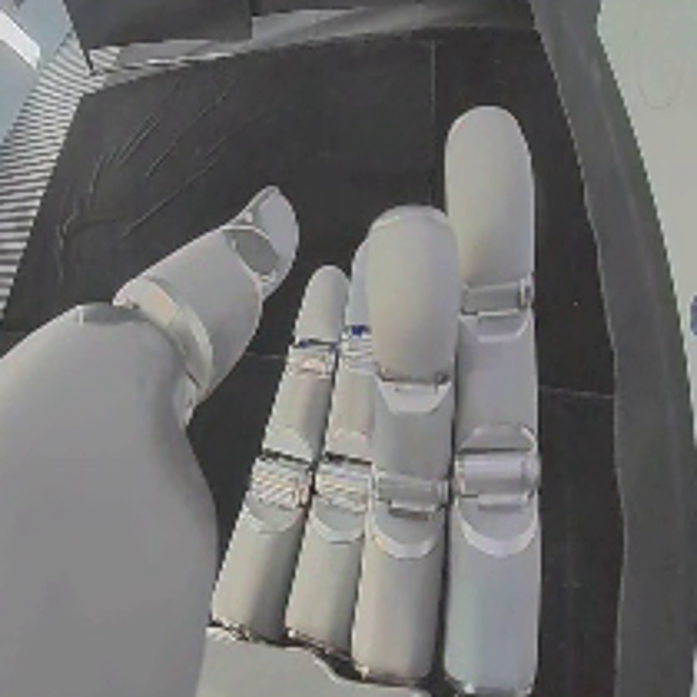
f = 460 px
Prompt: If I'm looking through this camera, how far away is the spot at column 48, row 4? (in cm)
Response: 168.0 cm from the camera.

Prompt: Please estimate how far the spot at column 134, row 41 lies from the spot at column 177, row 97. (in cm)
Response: It's about 24.6 cm.

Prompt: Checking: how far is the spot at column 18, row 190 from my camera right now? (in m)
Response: 1.064 m from the camera.

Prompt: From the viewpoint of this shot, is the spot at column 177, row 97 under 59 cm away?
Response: no

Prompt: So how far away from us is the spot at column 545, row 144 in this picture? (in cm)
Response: It's roughly 93.2 cm from the lens.

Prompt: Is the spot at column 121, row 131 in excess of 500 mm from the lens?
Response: yes

